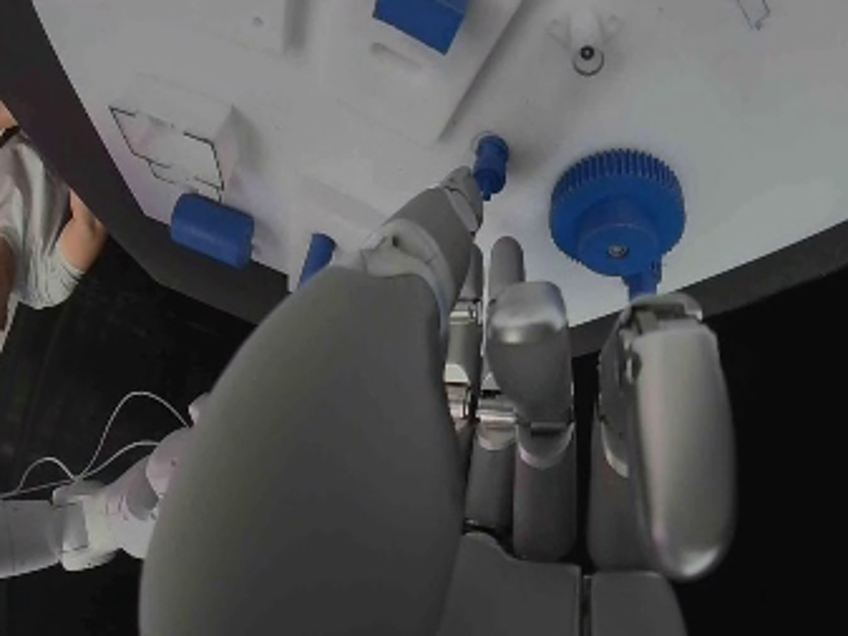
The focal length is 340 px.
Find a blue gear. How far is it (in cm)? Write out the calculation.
Position in the image: (605, 212)
Endpoints: (587, 268), (651, 157)
Apparent size = √((651 - 587)² + (268 - 157)²) = 128 px
Actual size ≈ 4.5 cm
Distance from the camera = focal length × actual size / apparent size = 340 × 4.5 / 128 = 12.0 cm
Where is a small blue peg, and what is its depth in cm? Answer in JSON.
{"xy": [491, 162], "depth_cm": 11.7}
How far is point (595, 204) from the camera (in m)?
0.113
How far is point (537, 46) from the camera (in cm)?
8.4
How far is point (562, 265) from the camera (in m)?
0.167
